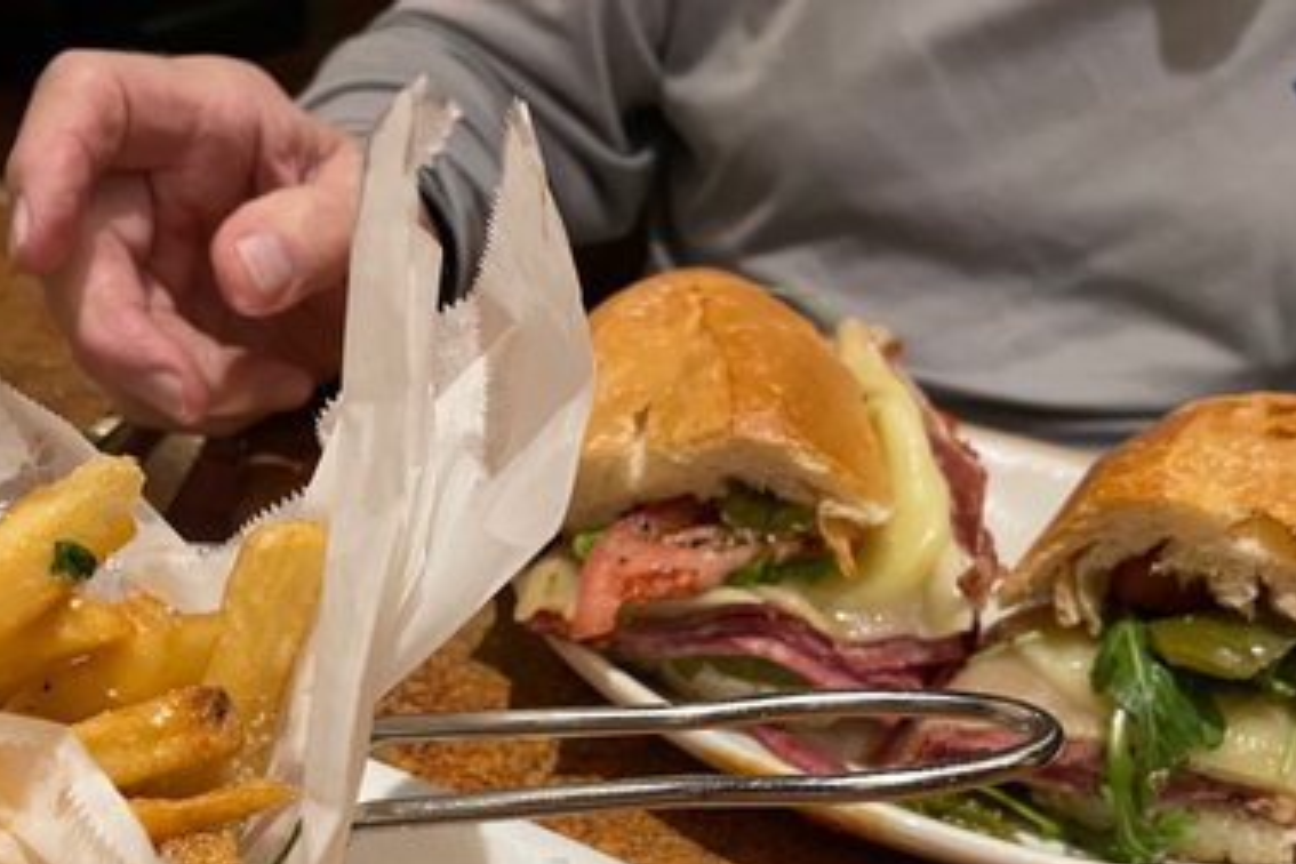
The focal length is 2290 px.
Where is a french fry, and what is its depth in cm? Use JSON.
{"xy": [265, 629], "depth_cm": 44.5}
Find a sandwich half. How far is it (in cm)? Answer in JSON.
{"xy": [1222, 639], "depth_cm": 59.3}
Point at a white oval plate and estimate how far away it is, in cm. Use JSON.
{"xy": [1030, 862], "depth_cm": 55.4}
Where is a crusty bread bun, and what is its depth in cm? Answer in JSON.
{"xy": [1263, 529], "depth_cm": 58.1}
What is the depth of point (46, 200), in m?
0.63
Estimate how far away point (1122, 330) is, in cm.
79.2
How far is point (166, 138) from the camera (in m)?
0.67
